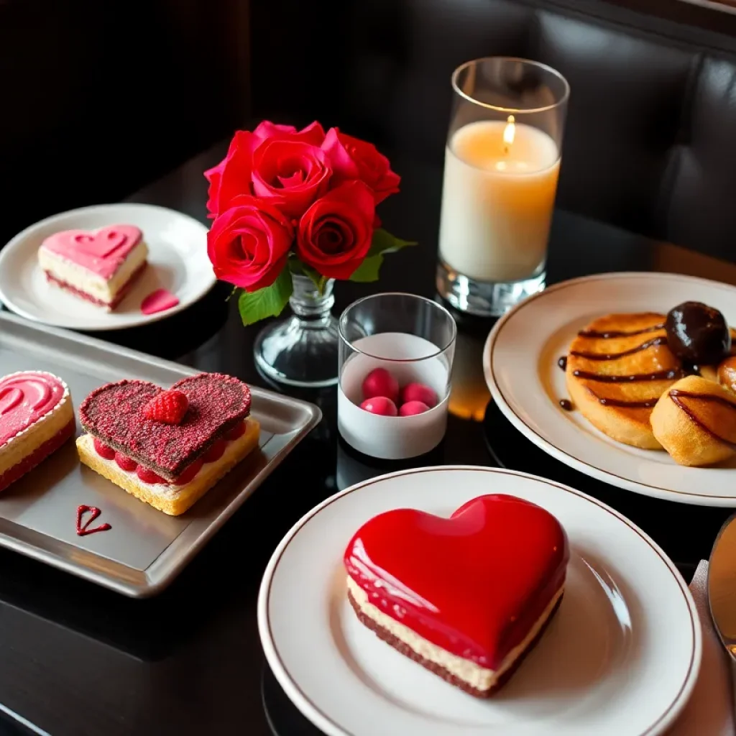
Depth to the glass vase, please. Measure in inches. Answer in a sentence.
The glass vase sits about 38.8 in away.
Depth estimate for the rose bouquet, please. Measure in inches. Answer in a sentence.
It's about 35.0 in away.
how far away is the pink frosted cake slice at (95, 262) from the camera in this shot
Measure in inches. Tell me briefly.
40.7 in, roughly.
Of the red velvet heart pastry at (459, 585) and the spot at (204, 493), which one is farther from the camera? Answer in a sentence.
The farther one is the spot at (204, 493).
